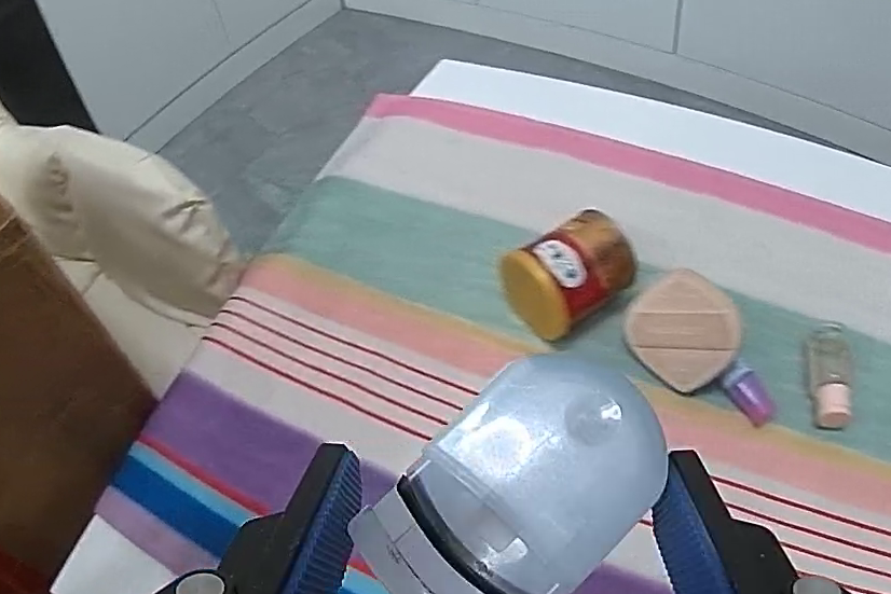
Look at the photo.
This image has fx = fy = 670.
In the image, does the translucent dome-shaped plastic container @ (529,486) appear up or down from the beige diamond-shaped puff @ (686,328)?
down
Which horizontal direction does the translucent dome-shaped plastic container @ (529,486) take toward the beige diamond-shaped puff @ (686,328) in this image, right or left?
right
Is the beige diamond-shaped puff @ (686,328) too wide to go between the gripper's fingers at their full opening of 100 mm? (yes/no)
no
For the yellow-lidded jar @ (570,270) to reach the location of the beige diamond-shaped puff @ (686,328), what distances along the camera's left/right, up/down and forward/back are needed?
64 mm to the right; 32 mm down; 11 mm back
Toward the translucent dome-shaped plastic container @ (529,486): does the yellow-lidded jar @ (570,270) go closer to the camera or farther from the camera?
closer
